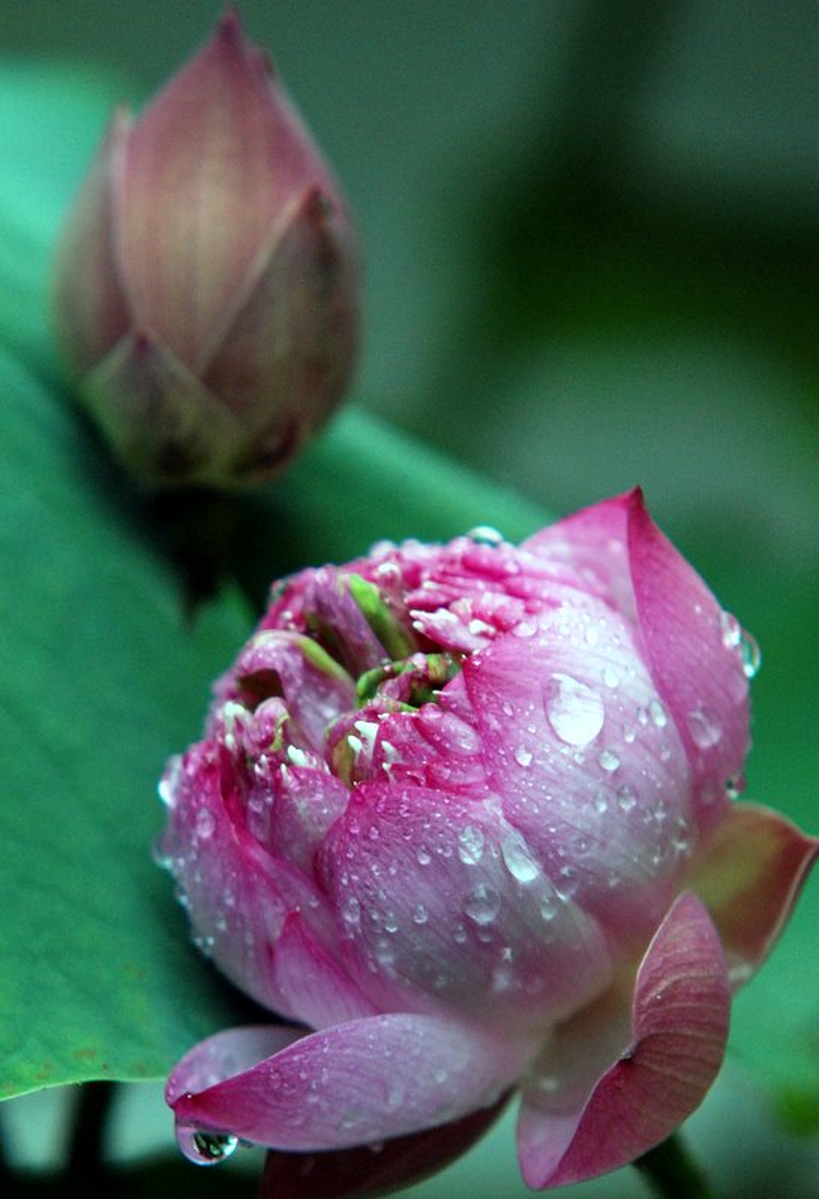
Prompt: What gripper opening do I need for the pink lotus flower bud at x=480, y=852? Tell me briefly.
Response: It's about 0.075 meters across.

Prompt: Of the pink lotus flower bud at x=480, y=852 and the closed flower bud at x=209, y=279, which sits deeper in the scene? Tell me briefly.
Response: That would be the closed flower bud.

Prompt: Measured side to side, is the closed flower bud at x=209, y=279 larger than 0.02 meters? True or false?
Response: true

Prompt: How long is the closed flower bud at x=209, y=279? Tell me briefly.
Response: About 0.079 meters.

